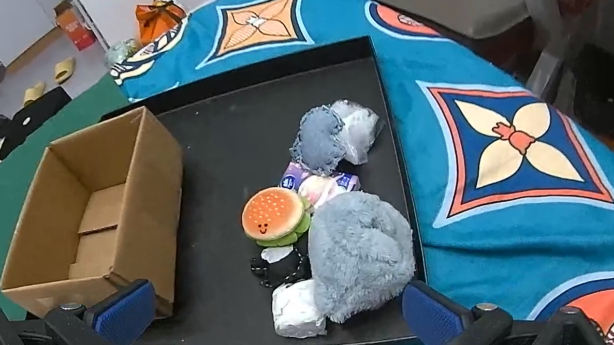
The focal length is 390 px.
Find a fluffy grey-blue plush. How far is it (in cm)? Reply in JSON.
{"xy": [357, 256], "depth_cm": 24.5}
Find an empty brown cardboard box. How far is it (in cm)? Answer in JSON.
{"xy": [101, 210], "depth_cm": 44.6}
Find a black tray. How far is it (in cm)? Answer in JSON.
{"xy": [230, 128], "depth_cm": 46.7}
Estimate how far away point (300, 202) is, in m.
0.323
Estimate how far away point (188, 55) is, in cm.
59.7
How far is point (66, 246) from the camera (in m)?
0.404
